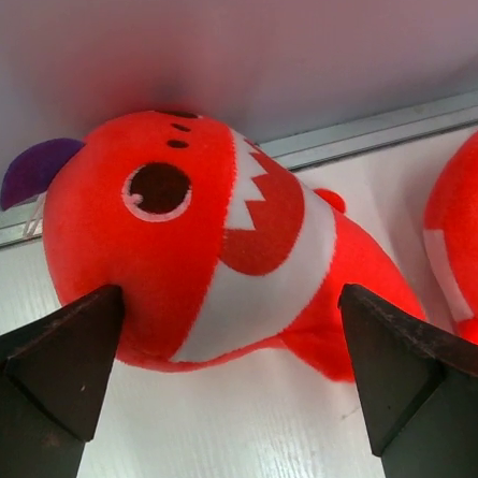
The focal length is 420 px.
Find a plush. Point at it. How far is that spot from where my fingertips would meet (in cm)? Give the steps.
Where the fingertips would meet: pixel (231, 293), depth ≈ 14.9 cm
Plush: pixel (231, 260), depth ≈ 15.0 cm
Ahead = object depth − fingertip depth = 15.0 − 14.9 = 0.1 cm
Right of the fingertips ≈ 0.0 cm
Down from the fingertips ≈ -1.2 cm
Distance = √(ahead² + right² + down²) = √(0.1² + 0.0² + (-1.2)²) = 1.2 cm
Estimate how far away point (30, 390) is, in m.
0.088
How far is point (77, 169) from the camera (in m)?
0.159
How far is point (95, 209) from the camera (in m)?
0.150
